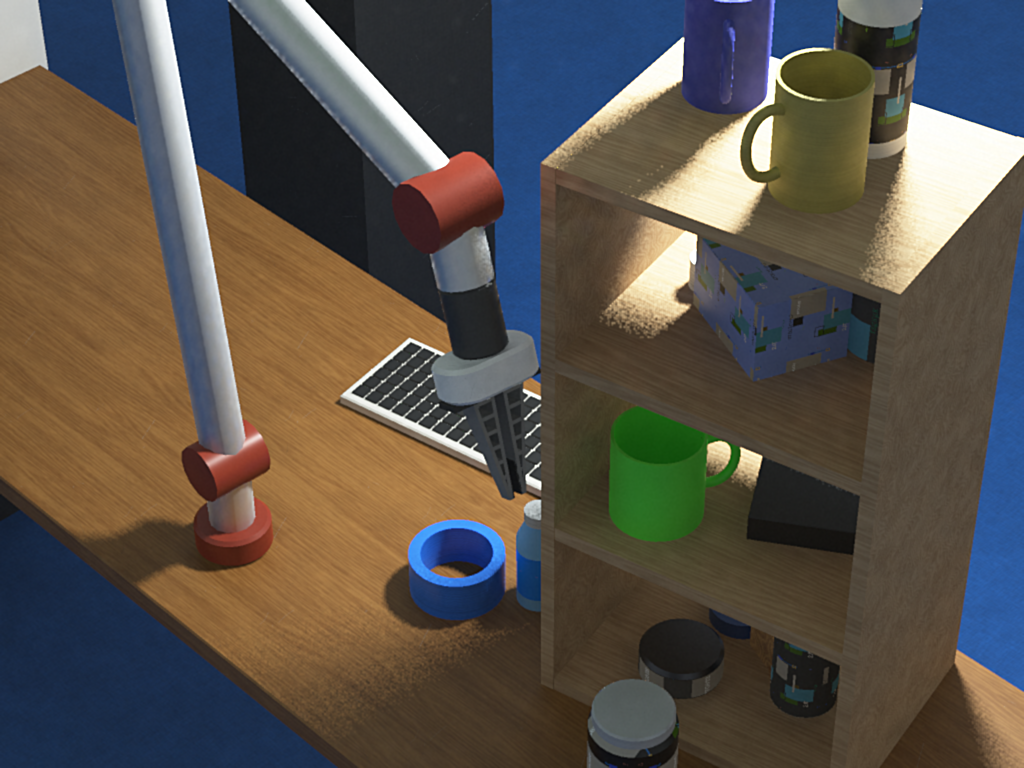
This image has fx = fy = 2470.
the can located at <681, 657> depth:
2.4 metres
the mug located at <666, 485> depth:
2.3 metres
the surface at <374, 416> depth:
2.8 metres
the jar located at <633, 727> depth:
2.2 metres
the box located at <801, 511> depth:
2.3 metres
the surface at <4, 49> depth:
3.3 metres
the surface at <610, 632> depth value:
2.5 metres
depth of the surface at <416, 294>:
3.8 metres
